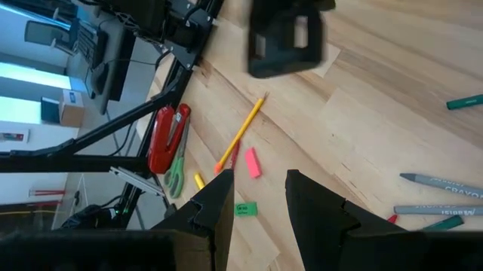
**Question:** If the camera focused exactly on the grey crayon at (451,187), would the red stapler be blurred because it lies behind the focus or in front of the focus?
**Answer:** Behind the focus.

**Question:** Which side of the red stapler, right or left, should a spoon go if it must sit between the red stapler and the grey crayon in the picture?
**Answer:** Right.

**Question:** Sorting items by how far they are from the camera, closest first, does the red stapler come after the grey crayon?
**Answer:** Yes.

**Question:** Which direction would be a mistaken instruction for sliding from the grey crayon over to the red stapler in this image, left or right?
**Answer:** Right.

